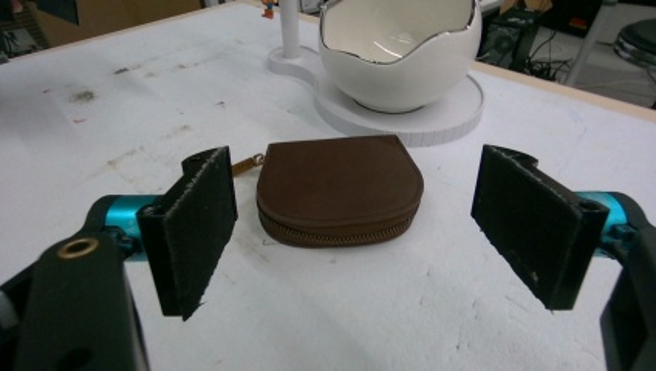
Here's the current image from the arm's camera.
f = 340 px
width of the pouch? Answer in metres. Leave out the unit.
0.103

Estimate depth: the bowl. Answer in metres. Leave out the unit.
0.334

